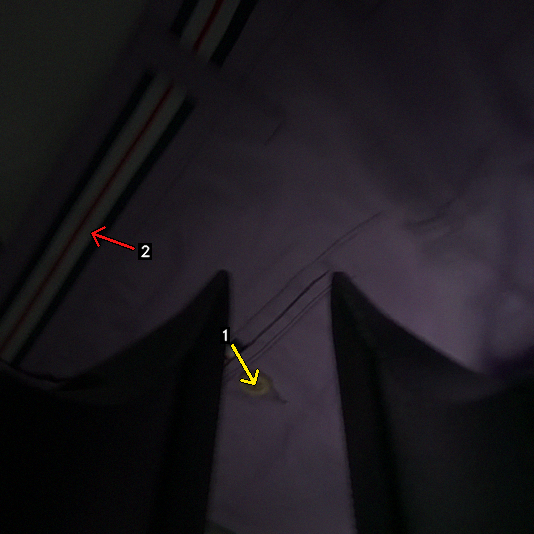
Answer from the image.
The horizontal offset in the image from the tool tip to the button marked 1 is 0.013 m left.
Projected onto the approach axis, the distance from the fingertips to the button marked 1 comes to 0.013 m.
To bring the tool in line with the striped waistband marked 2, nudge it left.
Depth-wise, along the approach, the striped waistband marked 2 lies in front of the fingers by 0.049 m.
